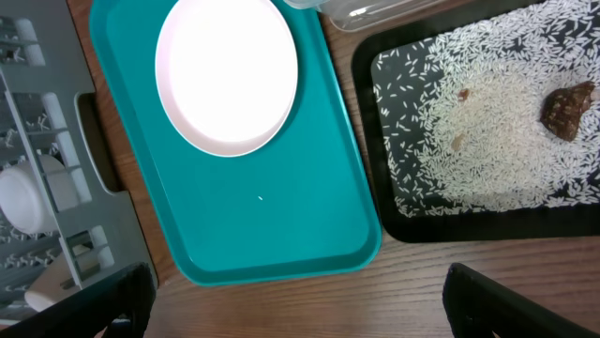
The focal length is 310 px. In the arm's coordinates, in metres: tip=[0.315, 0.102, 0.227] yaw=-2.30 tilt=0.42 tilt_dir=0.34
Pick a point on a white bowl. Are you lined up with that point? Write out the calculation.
White bowl: pixel (226, 65)
Going straight down, the gripper lands at: (382, 152)
Gap right in the picture ~ -0.179 m
Gap up in the picture ~ 0.089 m
Picture right, in the arm's axes = (cos(yaw), sin(yaw)) = (cos(-2.30), sin(-2.30)) = (-0.666, -0.746)
Picture up, in the arm's axes = (-sin(yaw), cos(yaw)) = (0.746, -0.666)
Move = gap right * picture right + gap up * picture up = -0.179 * (-0.666, -0.746) + 0.089 * (0.746, -0.666) = (0.186, 0.074) m
New position = tip + move = (0.315, 0.102) + (0.186, 0.074) = (0.501, 0.176) m
Length of the move = sqrt(0.186**2 + 0.074**2) = 0.200 m
Lined up (within 0.02 m)? 0.200 >= 0.02, so no
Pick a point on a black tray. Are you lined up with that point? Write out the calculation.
Black tray: pixel (567, 221)
Going straight down, the gripper lands at: (382, 152)
Gap right in the picture ~ 0.155 m
Gap up in the picture ~ -0.045 m
Picture right, in the arm's axes = (cos(yaw), sin(yaw)) = (cos(-2.30), sin(-2.30)) = (-0.666, -0.746)
Picture up, in the arm's axes = (-sin(yaw), cos(yaw)) = (0.746, -0.666)
Move = gap right * picture right + gap up * picture up = 0.155 * (-0.666, -0.746) + (-0.045) * (0.746, -0.666) = (-0.137, -0.086) m
New position = tip + move = (0.315, 0.102) + (-0.137, -0.086) = (0.178, 0.016) m
Length of the move = sqrt((-0.137)**2 + (-0.086)**2) = 0.162 m
Lined up (within 0.02 m)? 0.162 >= 0.02, so no
